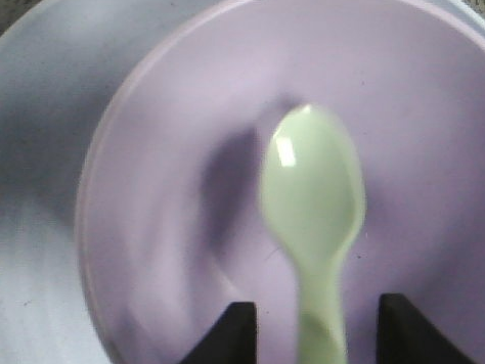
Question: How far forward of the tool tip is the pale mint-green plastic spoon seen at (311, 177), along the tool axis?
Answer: Roughly 2.4 inches ahead of the tips.

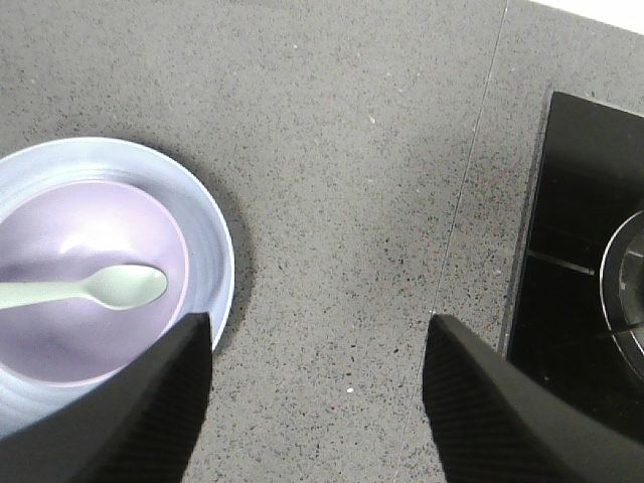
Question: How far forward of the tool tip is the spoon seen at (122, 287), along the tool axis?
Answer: Roughly 8.5 inches ahead of the tips.

